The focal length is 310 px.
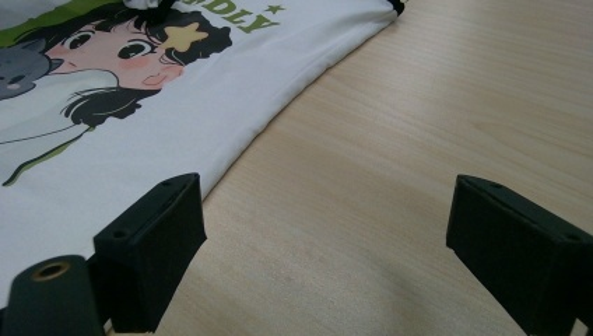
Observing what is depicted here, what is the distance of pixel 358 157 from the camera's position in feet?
0.52

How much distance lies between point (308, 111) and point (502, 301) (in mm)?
132

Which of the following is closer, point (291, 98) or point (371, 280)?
point (371, 280)

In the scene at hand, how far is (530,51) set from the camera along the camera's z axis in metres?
0.23

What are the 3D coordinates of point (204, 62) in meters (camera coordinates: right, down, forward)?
(-0.062, -0.072, 0.205)

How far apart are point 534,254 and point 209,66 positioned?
19.5 cm

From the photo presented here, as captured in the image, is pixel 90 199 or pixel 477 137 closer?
pixel 90 199

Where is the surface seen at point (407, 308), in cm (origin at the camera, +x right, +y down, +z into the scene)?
(4.2, 5.3, 11.3)

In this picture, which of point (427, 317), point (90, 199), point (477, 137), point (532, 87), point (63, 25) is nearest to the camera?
point (427, 317)

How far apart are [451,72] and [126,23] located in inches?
9.71

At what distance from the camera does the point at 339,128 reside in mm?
172

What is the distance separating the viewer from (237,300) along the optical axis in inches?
4.48

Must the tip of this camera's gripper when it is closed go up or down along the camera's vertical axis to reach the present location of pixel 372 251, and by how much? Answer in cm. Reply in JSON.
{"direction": "down", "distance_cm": 2.8}

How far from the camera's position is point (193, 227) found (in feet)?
0.28

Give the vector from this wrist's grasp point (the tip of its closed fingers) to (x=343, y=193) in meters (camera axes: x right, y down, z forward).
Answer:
(0.014, 0.006, 0.032)

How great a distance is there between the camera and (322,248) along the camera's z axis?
0.418ft

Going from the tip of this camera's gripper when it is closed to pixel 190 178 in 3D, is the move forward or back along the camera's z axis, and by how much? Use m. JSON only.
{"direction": "back", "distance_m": 0.025}

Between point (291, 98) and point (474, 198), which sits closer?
point (474, 198)

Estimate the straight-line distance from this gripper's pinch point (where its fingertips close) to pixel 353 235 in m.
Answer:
0.03

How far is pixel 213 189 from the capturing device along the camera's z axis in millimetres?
145

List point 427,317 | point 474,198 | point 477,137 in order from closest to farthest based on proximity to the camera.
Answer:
point 474,198
point 427,317
point 477,137

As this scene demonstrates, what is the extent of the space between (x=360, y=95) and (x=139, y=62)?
0.491 ft

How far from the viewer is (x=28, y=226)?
129 millimetres

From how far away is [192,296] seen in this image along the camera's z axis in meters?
0.11

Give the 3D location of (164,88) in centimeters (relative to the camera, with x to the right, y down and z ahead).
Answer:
(-8.1, -4.9, 18.8)

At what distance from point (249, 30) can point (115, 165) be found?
144 millimetres

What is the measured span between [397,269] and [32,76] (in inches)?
9.67
